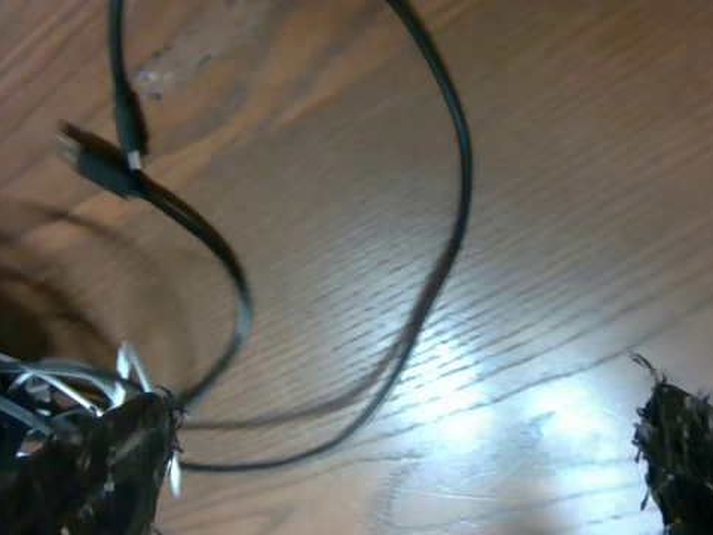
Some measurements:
What's the camera depth reading for the spot at (358, 281)?
It's about 22.7 cm away.

I need to know which is nearer the camera, the spot at (441, 318) or the spot at (505, 146).
That's the spot at (505, 146).

Depth reading at the spot at (40, 213)?
Estimated at 25.0 cm.

Work out whether the spot at (181, 131) or the spot at (490, 57) is the more distant one.
The spot at (181, 131) is deeper.

What's the camera's distance to the spot at (464, 237)?
Estimated at 20.9 cm.

Let me check the distance from the spot at (505, 146) to the spot at (490, 57).
Just about 3.5 cm.

